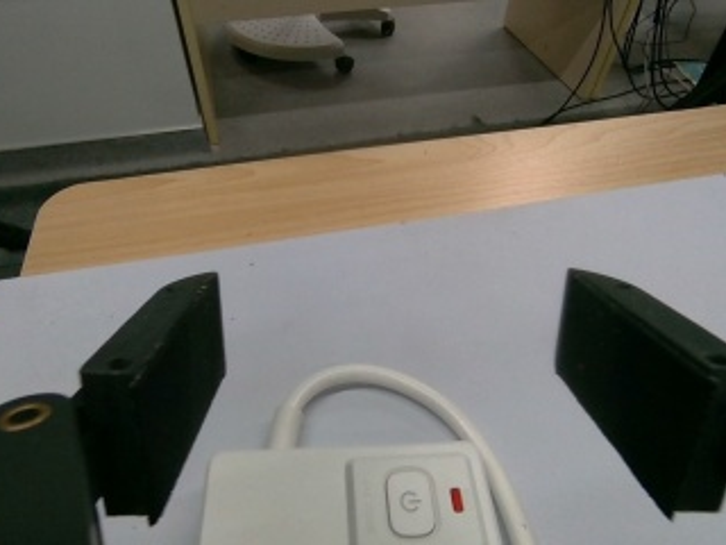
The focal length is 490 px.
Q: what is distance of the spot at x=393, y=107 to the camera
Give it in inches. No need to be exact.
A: It's about 60 inches away.
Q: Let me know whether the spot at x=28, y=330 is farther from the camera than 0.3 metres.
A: no
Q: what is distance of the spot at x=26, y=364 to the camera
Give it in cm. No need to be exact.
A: That's 20 centimetres.
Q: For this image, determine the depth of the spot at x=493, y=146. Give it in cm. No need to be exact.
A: That's 35 centimetres.
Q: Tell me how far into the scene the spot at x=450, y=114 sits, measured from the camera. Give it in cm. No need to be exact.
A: Close to 151 centimetres.
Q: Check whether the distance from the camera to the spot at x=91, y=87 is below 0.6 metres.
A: no
